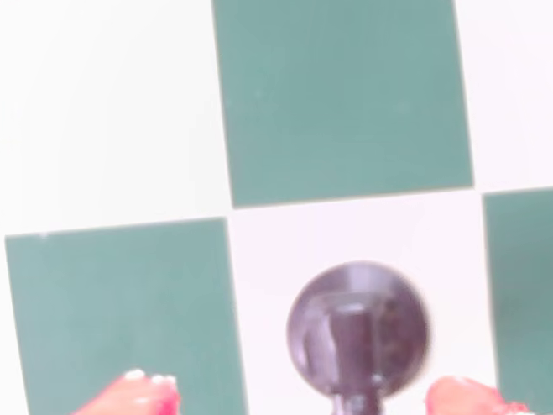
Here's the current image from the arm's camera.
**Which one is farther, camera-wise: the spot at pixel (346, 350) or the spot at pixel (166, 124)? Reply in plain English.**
The spot at pixel (166, 124), it's more distant.

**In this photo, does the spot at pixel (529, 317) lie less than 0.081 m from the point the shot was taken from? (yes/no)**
no

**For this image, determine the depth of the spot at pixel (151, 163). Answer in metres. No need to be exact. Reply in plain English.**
0.16 m from the camera.

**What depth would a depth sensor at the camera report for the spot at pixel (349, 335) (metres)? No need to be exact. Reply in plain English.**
Somewhere near 0.12 m.

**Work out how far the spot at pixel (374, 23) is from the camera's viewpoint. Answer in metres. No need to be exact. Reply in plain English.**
Around 0.15 m.

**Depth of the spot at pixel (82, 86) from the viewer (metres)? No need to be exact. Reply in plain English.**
0.16 m or so.

